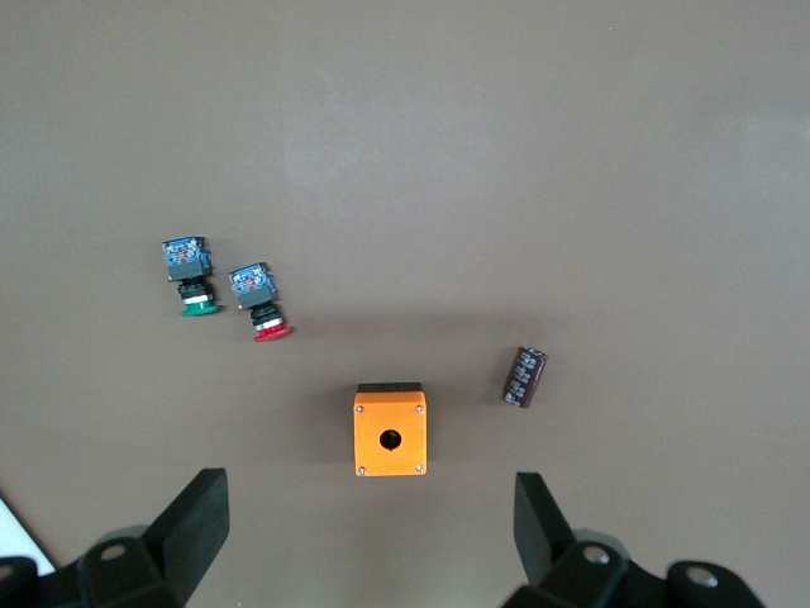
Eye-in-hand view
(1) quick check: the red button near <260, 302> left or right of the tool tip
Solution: Left.
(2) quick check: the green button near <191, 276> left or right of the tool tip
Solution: Left.
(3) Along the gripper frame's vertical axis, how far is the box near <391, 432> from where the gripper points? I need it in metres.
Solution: The TCP, moving up or down in the gripper's frame to center on the box near <391, 432>, needs to go 0.107 metres down.
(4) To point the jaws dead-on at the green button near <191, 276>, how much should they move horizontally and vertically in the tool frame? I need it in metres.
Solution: It's 0.203 metres left and 0.051 metres up in the gripper's frame.
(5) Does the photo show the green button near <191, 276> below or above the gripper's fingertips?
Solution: In the photo, the green button near <191, 276> is above the gripper's fingertips.
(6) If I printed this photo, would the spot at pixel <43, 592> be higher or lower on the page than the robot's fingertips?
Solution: In the photo, the spot at pixel <43, 592> appears lower than the robot's fingertips.
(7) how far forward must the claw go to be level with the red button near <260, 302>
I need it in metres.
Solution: 0.337 metres in the pointing direction.
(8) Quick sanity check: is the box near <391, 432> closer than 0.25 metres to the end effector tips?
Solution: no
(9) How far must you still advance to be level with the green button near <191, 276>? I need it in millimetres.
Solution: Around 334 millimetres to go.
